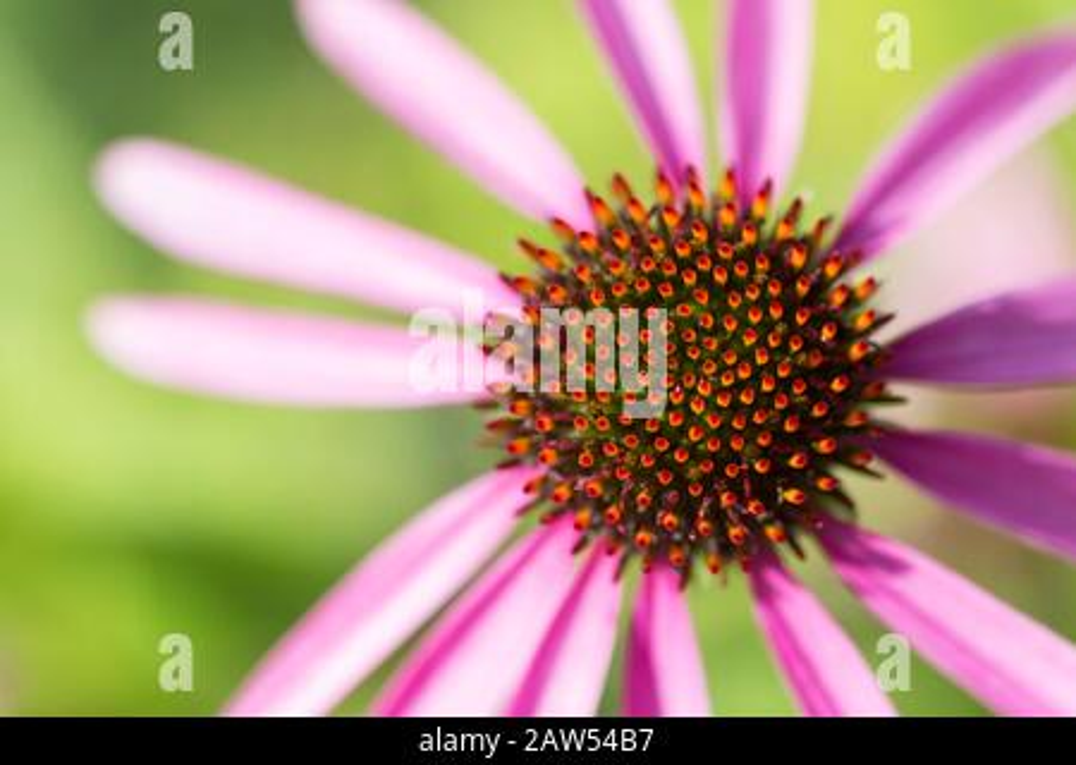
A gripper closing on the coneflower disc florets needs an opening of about 3 centimetres.
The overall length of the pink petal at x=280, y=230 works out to 4 centimetres.
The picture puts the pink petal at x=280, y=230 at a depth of 19 centimetres.
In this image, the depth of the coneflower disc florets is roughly 17 centimetres.
